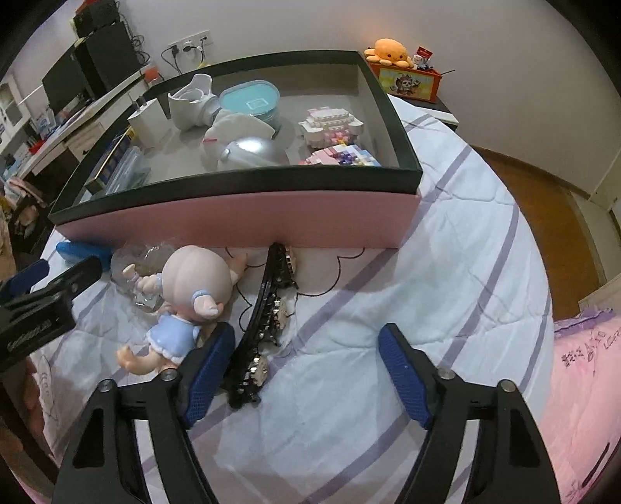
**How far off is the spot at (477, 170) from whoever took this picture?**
16.2 centimetres

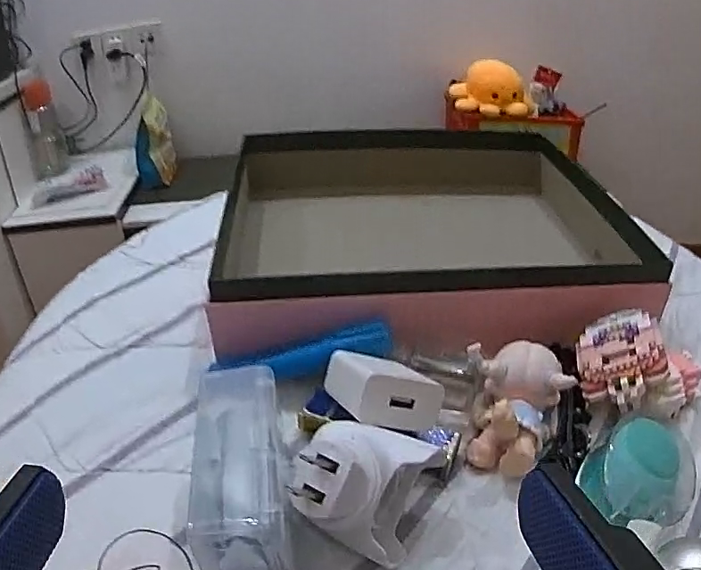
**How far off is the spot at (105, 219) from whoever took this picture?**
111.1 centimetres

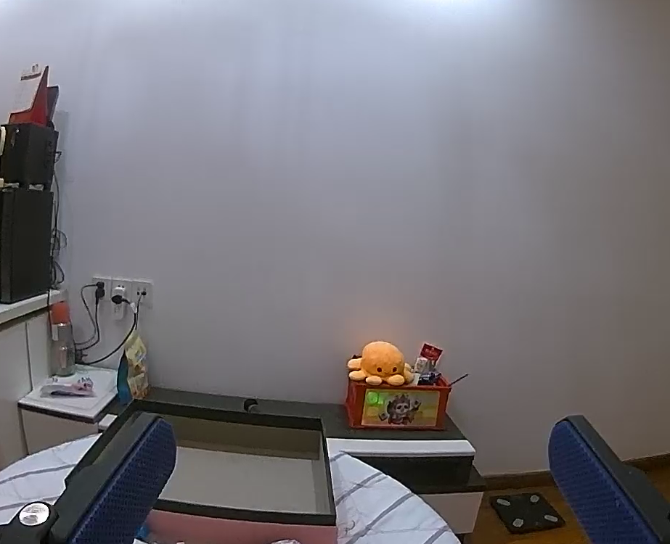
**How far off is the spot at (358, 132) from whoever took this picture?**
153.2 centimetres

